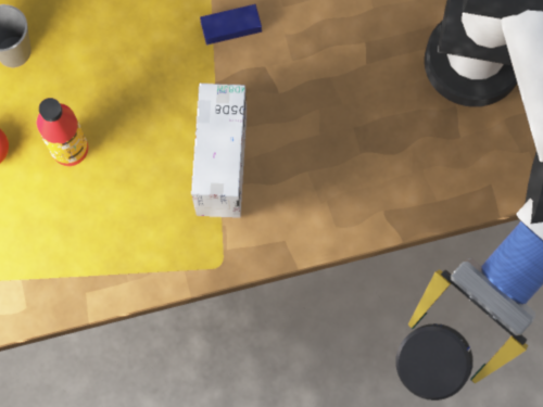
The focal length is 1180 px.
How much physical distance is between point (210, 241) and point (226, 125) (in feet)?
0.560

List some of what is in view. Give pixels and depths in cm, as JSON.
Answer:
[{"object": "block", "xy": [230, 24], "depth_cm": 171.9}, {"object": "box", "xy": [219, 150], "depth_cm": 157.7}, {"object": "can", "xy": [434, 361], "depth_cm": 134.6}, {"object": "bottle", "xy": [61, 132], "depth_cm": 156.6}]

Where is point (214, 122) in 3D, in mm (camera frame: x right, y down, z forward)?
(-77, -110, 1589)

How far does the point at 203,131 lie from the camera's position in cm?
158.5

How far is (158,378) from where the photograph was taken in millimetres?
2407

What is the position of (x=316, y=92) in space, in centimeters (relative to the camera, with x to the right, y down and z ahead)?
(6.5, -16.0, 171.0)

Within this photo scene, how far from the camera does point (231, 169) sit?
1.569m

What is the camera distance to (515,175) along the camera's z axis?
1.672 meters

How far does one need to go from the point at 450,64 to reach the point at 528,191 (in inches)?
14.87

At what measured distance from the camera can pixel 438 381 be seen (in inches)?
52.99

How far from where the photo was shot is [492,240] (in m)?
2.490

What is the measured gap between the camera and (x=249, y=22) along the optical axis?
172.0 cm

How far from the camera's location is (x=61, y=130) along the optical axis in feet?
5.130
